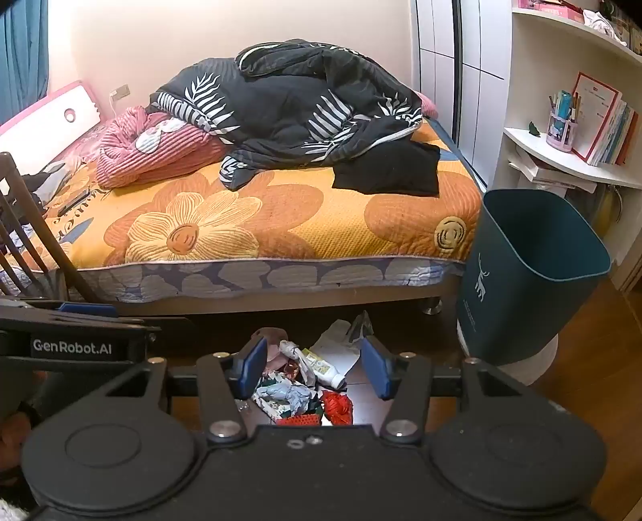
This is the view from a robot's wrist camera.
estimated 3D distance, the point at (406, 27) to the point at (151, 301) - 1.931m
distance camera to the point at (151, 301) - 0.664m
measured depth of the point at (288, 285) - 0.615m
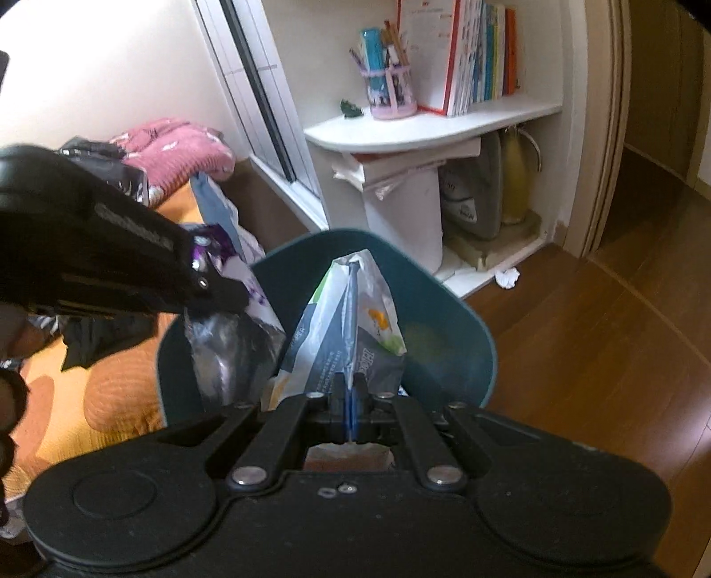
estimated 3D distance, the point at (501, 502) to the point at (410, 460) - 0.023m
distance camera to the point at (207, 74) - 1.230m
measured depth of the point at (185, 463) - 0.056m
